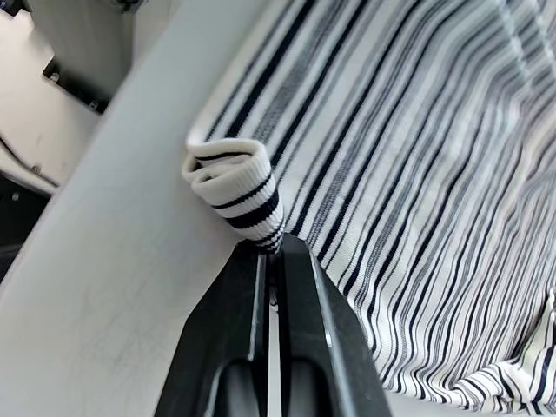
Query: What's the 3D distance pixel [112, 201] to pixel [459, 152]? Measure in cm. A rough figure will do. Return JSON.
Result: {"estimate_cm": 14}
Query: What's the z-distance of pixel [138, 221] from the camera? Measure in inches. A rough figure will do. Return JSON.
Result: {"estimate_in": 3}
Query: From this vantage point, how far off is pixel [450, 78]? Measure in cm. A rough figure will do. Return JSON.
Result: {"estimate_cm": 11}
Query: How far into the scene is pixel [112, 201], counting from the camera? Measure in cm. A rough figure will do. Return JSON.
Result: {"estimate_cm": 8}
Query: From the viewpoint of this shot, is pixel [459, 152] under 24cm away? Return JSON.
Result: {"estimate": true}
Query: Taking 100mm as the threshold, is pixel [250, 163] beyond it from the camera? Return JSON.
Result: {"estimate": false}
